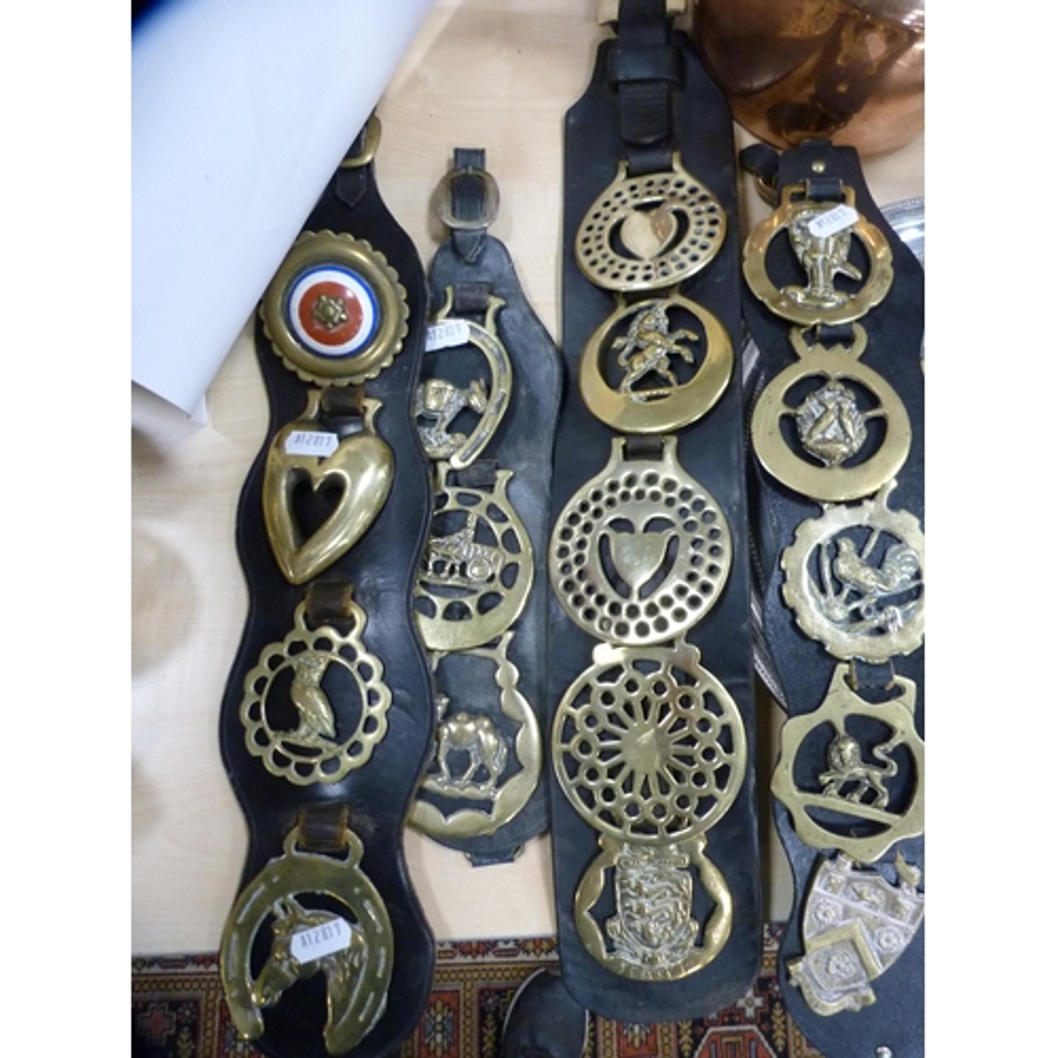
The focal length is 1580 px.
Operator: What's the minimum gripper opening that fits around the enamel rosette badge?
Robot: 68mm.
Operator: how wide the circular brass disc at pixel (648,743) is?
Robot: 78mm.
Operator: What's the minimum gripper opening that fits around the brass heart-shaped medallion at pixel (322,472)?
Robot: 52mm.
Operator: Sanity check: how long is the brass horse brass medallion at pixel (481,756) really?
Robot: 88mm.
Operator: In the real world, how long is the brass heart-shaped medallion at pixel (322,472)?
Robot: 80mm.
